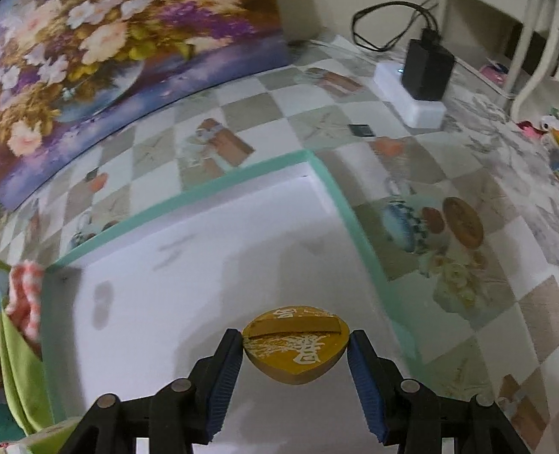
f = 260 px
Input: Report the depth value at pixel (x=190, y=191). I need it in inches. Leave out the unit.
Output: 8.0
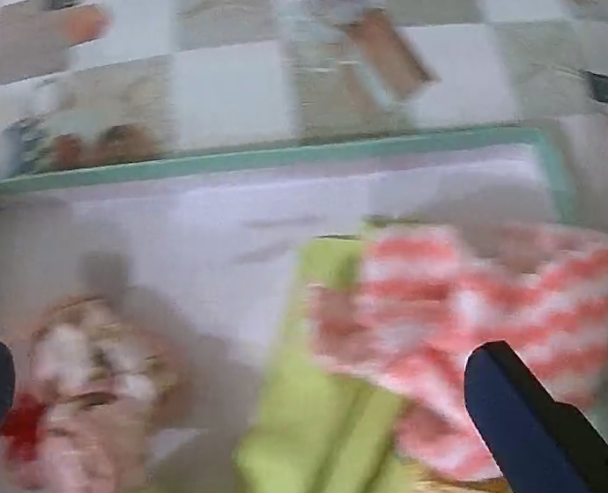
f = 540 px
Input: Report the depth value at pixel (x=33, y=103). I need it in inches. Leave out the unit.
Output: 10.7
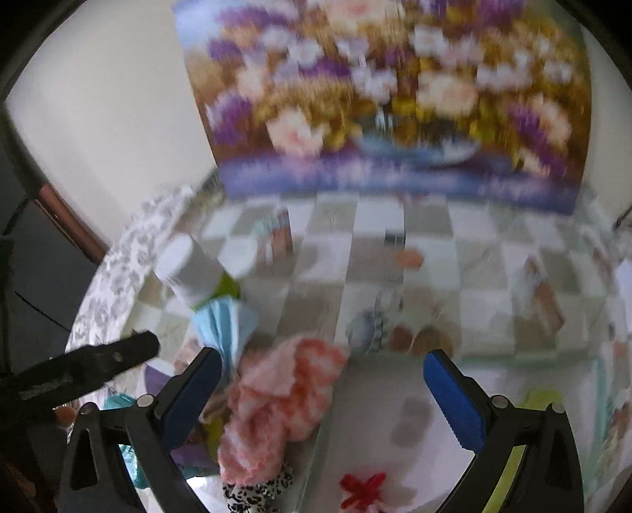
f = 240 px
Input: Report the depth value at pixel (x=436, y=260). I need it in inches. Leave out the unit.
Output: 9.5
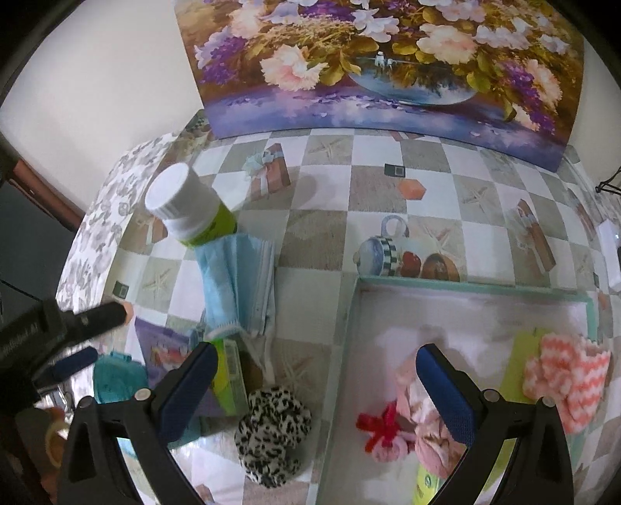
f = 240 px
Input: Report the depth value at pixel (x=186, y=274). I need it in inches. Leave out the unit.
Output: 9.6
